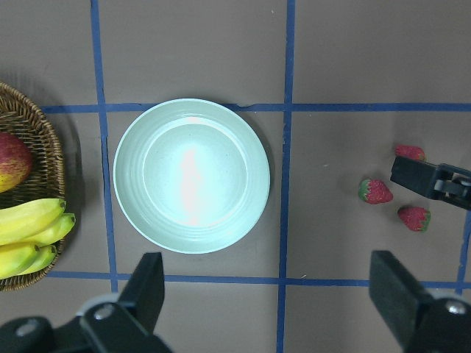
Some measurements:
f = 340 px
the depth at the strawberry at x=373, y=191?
41.4 cm.

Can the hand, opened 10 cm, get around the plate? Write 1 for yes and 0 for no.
0

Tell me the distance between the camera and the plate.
44.3 cm.

